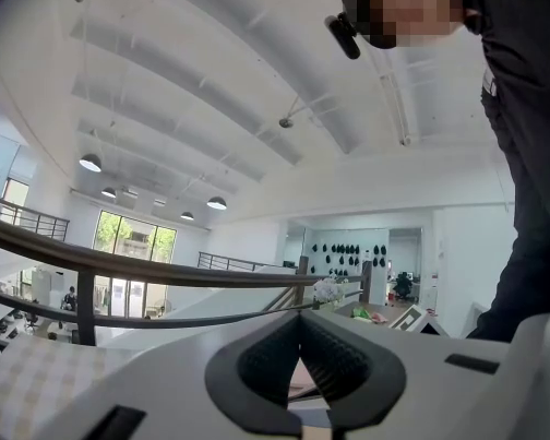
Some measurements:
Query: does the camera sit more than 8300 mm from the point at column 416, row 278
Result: no
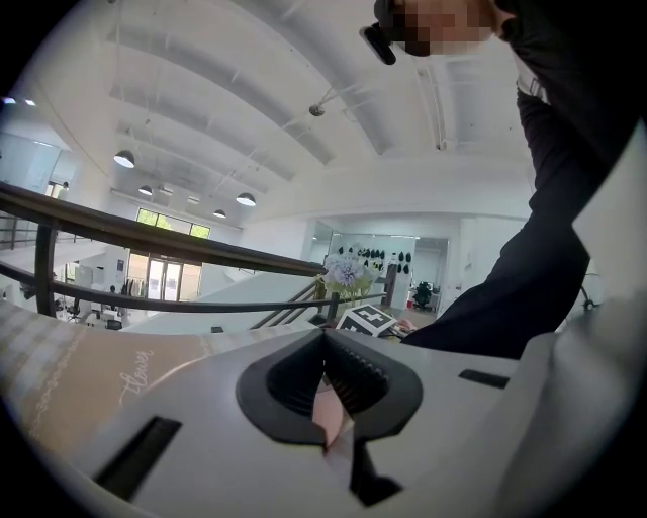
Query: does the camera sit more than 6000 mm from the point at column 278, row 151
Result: no
